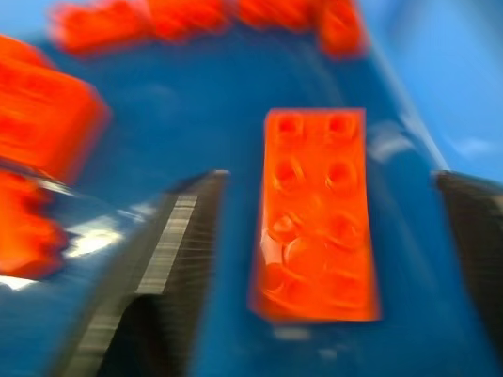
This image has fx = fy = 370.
<question>Set the gripper width for the flat orange brick at [316, 213]: how wide is it? Measure in centimeters.</question>
<answer>3.1</answer>
<question>How long do you think the flat orange brick at [316, 213] is? Measure in centimeters.</question>
<answer>6.4</answer>
